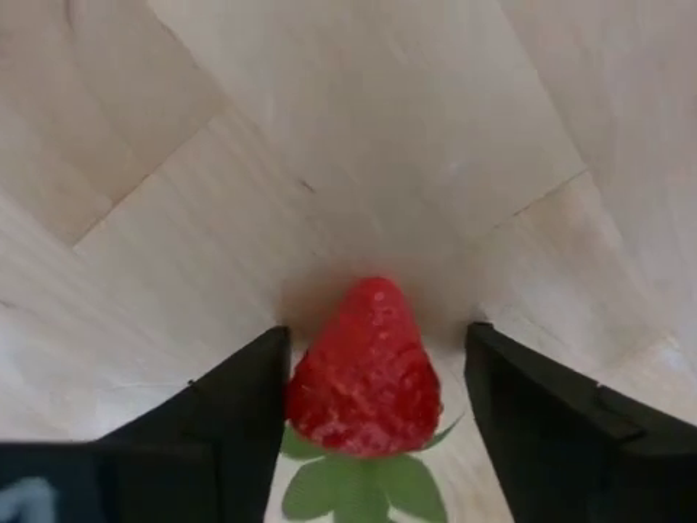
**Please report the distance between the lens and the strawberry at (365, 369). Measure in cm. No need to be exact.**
Around 9 cm.

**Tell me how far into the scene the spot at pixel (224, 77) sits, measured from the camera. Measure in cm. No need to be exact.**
Around 8 cm.

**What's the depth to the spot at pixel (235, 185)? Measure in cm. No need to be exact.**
Around 9 cm.

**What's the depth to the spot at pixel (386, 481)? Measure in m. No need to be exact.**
Around 0.13 m.

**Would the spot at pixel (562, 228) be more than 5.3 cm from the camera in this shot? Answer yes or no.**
Yes.

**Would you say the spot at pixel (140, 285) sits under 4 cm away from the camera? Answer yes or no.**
No.

